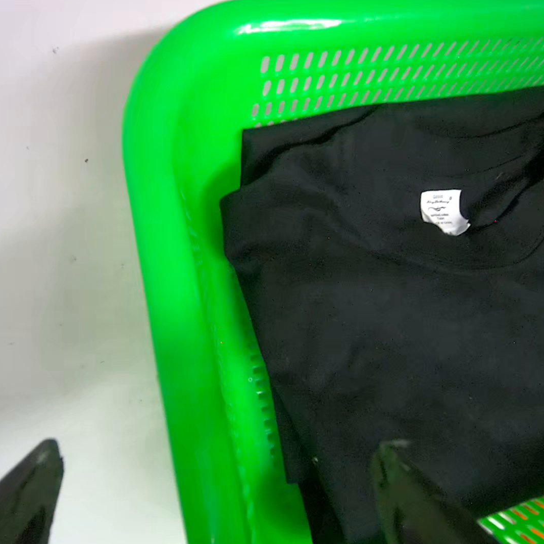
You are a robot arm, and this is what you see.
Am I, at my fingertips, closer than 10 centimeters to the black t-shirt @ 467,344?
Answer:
No.
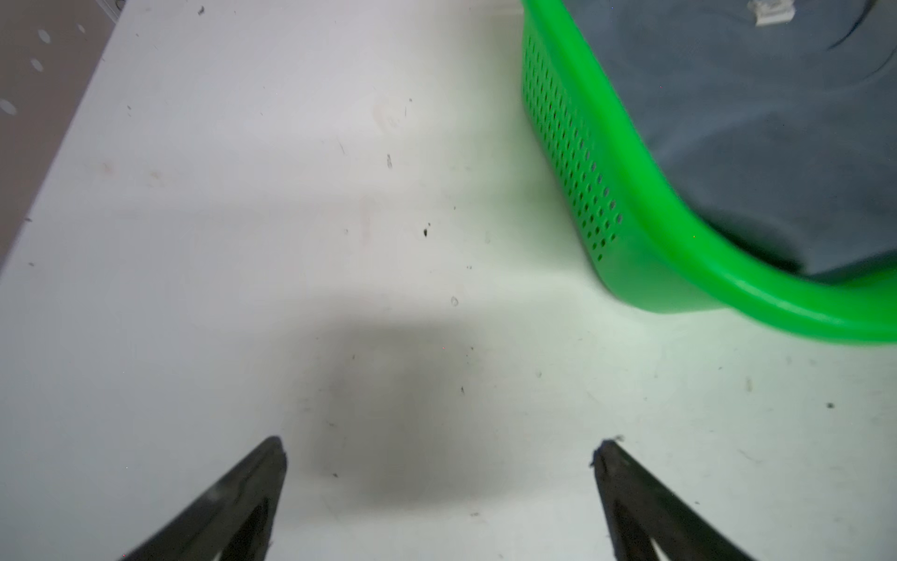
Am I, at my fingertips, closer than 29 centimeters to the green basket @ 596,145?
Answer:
Yes.
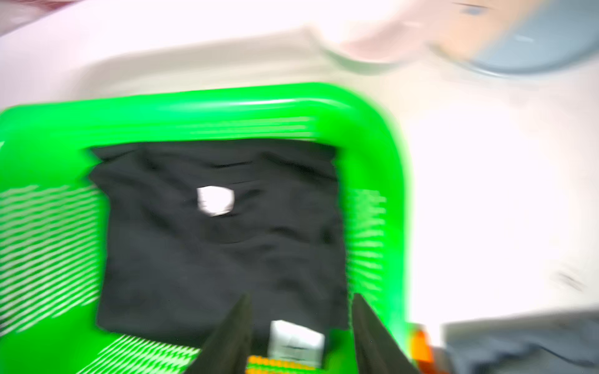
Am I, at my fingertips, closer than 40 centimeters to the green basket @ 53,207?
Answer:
Yes.
